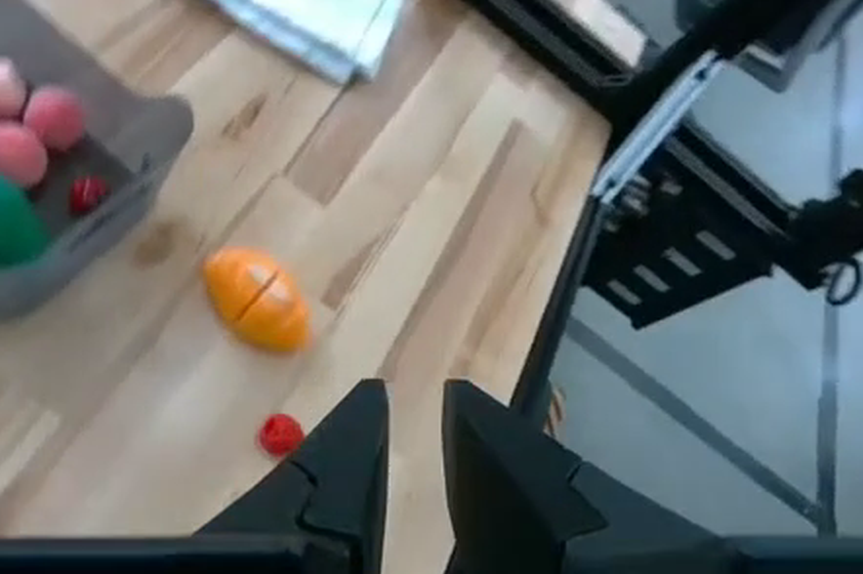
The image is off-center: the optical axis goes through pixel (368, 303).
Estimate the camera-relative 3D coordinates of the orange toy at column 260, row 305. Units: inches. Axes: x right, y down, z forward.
(-2.4, 0.1, 14.2)
